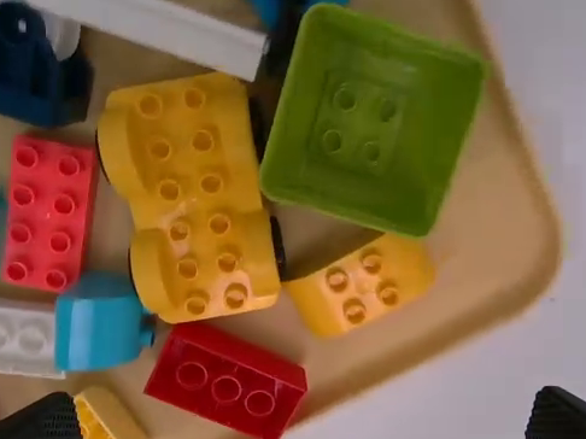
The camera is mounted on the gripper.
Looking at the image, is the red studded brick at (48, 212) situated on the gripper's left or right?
Left
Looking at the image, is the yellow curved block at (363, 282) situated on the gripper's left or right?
Right
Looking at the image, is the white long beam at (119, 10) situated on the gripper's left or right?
Left
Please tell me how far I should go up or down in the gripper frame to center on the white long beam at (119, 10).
7.5 cm up
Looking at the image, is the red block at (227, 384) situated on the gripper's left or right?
Left
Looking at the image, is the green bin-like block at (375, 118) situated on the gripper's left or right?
Right
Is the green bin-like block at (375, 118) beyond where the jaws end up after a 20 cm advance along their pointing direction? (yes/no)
No
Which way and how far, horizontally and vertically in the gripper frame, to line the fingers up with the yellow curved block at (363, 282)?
2.5 cm right, 3.0 cm down
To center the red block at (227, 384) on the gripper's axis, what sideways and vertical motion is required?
3.4 cm left, 7.3 cm down
